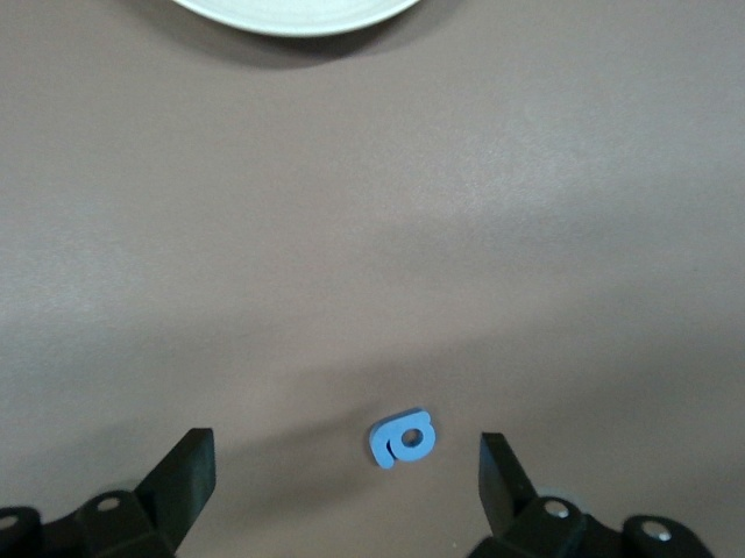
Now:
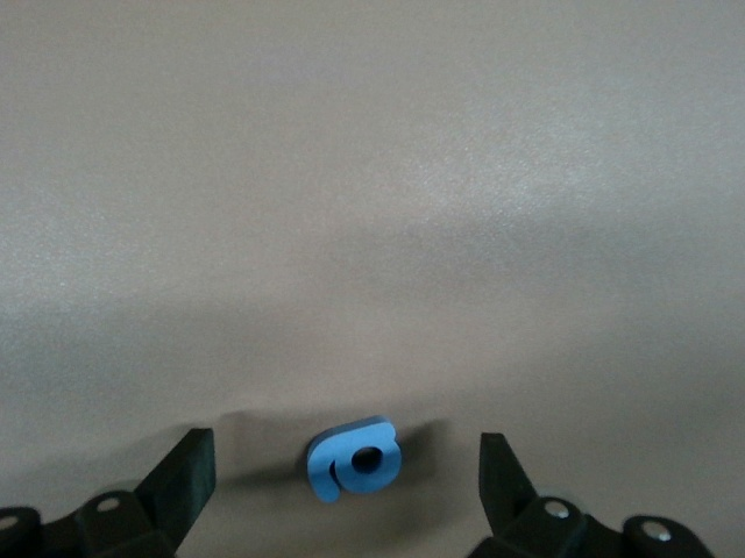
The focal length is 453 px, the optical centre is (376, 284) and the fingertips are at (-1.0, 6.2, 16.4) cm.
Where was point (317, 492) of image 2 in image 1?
[379, 462]
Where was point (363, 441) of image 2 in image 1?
[408, 425]
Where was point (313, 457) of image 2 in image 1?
[374, 438]
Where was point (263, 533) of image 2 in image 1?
[342, 492]
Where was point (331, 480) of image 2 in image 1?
[388, 453]
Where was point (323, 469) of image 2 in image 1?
[381, 446]
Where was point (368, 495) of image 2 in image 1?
[413, 463]
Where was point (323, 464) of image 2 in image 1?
[381, 442]
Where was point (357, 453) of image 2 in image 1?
[405, 433]
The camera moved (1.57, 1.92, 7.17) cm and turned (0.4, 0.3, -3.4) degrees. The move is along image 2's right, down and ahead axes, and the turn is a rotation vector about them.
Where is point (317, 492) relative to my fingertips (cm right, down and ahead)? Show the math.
Same point in image 1: (379, 462)
Lens distortion: small
Without the rotation = (379, 462) rotated by (-0.4, -0.3, 3.4) degrees = (366, 465)
Shift in x = 366 - 317 = 49 px
Pixels from centre = 366 - 376 = -10 px
Depth = (focal length × move right - pixels from centre × move ahead) / shift = (453 × 1.57 - (-10) × 7.17) / 49 = (711.21 - (-71.7)) / 49 = 782.91 / 49 = 16.0 cm
Right of the camera = (x - centre x) × depth / focal length = (317 - 376) × 16.0 / 453 = -2.1 cm
Down from the camera = (y - centre y) × depth / focal length = (492 - 284) × 16.0 / 453 = 7.3 cm
From the fingertips = (right, down, depth) - fingertips = (-2.1, 7.3, 16.0) - (-1.0, 6.2, 16.4) = (-1.1, 1.1, -0.4) cm
Is that point where the fingertips would close? maybe
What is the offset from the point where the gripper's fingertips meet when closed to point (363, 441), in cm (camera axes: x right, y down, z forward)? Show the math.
Same point in image 1: (408, 425)
Lens distortion: small
Without the rotation = (408, 425) rotated by (-0.4, -0.3, 3.4) degrees = (397, 430)
Shift in x = 397 - 363 = 34 px
Pixels from centre = 397 - 376 = 21 px
Depth = (focal length × move right - pixels from centre × move ahead) / shift = (453 × 1.57 - 21 × 7.17) / 34 = (711.21 - 150.57) / 34 = 560.64 / 34 = 16.5 cm
Right of the camera = (x - centre x) × depth / focal length = (363 - 376) × 16.5 / 453 = -0.5 cm
Down from the camera = (y - centre y) × depth / focal length = (441 - 284) × 16.5 / 453 = 5.7 cm
From the fingertips = (right, down, depth) - fingertips = (-0.5, 5.7, 16.5) - (-1.0, 6.2, 16.4) = (0.5, -0.5, 0.1) cm
Is that point where the fingertips would close? yes
